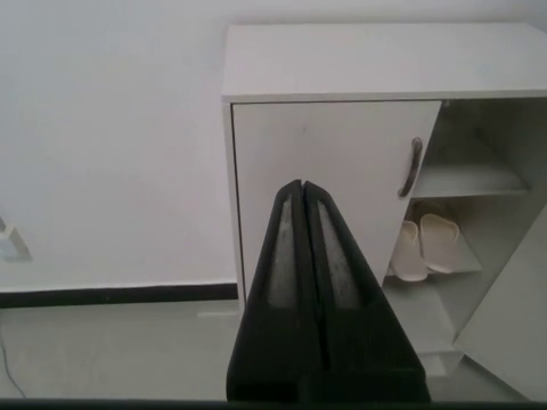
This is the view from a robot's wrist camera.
Camera distance of point (x=458, y=277)?
99.0 cm
What's the distance to point (x=351, y=140) from the camera position?
51.6 cm
How far away from the viewer does point (x=184, y=203) sit?
98.0 cm
